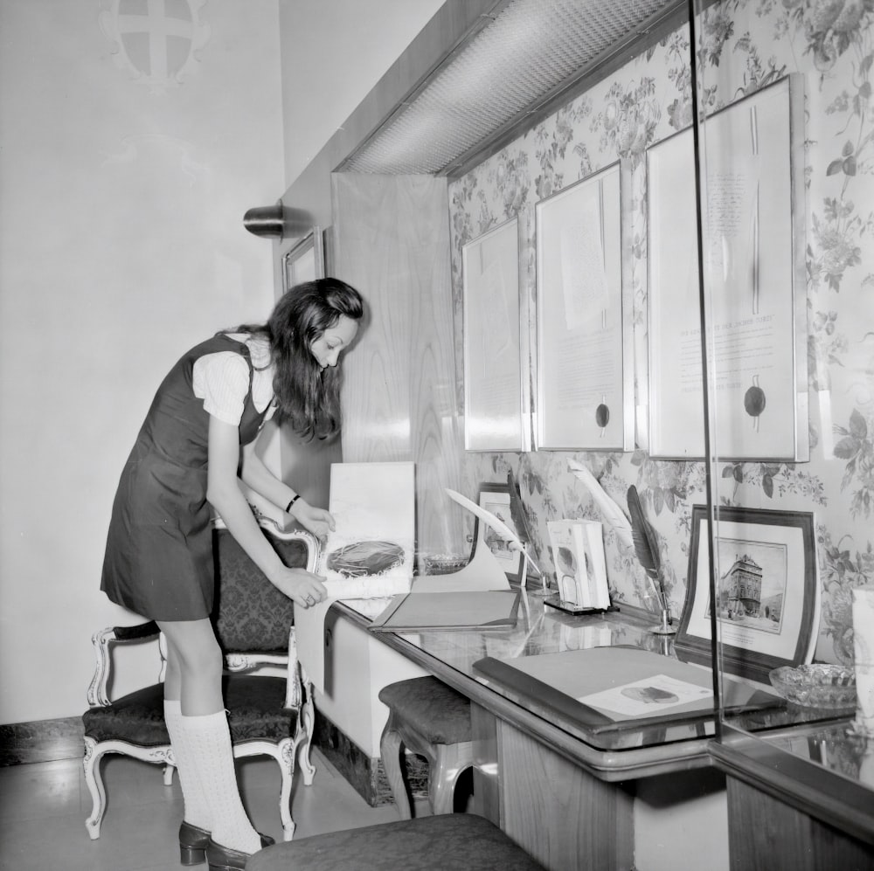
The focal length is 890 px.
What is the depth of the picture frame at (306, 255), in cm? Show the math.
Opposite edges: (320, 228), (284, 292)
Physical size parallel to the image plane: about 27.9 cm
Size in the image = sqrt((320 - 284)^2 + (292 - 228)^2) = 73 px
Distance = focal length * physical size / size in the image = 890 * 27.9 / 73 = 340.2 cm
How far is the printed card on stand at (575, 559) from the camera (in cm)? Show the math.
Opposite edges: (572, 519), (582, 610)
Physical size parallel to the image plane: about 20.8 cm
Size in the image = sqrt((582 - 572)^2 + (610 - 519)^2) = 92 px
Distance = focal length * physical size / size in the image = 890 * 20.8 / 92 = 201.2 cm
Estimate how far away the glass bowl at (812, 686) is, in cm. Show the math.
Opposite edges: (770, 683), (855, 683)
Physical size parallel to the image plane: about 10.2 cm
Size in the image = 855 - 770 = 85 px
Distance = focal length * physical size / size in the image = 890 * 10.2 / 85 = 106.8 cm
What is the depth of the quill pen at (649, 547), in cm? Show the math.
Opposite edges: (637, 490), (659, 606)
Physical size parallel to the image plane: about 25.1 cm
Size in the image = sqrt((659 - 637)^2 + (606 - 490)^2) = 118 px
Distance = focal length * physical size / size in the image = 890 * 25.1 / 118 = 189.3 cm
